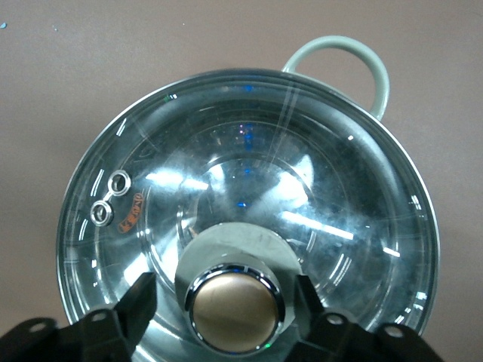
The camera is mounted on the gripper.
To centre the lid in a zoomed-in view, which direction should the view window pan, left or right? Right
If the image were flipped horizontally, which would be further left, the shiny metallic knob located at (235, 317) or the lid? The lid
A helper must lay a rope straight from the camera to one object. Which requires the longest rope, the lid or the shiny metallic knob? The lid
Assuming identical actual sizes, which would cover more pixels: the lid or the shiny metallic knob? The shiny metallic knob
